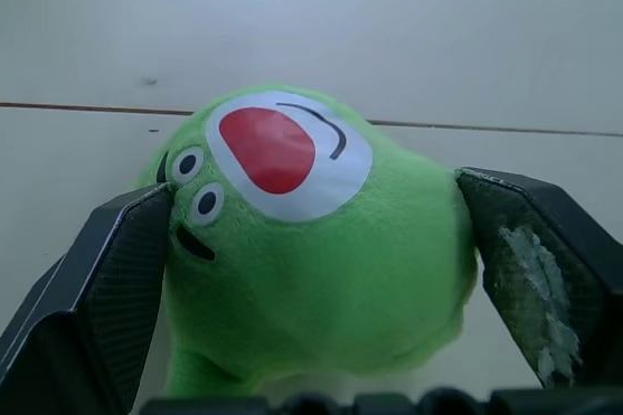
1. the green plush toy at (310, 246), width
Just about 7 centimeters.
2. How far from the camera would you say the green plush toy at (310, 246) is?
Around 8 centimeters.
